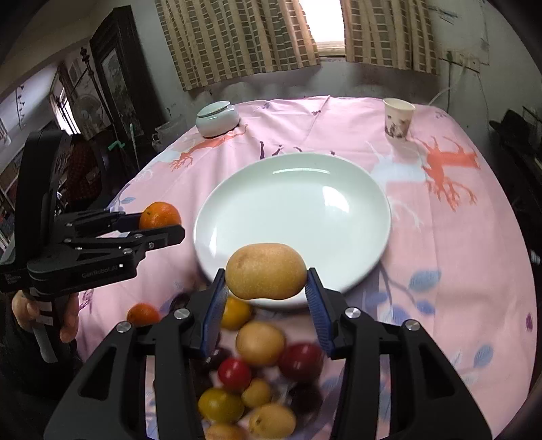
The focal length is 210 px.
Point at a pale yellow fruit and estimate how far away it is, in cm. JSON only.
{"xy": [271, 271], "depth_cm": 10.4}
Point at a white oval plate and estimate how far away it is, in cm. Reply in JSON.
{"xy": [320, 205], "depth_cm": 28.5}
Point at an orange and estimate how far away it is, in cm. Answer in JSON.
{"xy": [161, 214], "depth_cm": 17.2}
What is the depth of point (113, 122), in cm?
140.9
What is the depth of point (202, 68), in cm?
97.9
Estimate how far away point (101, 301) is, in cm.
24.9
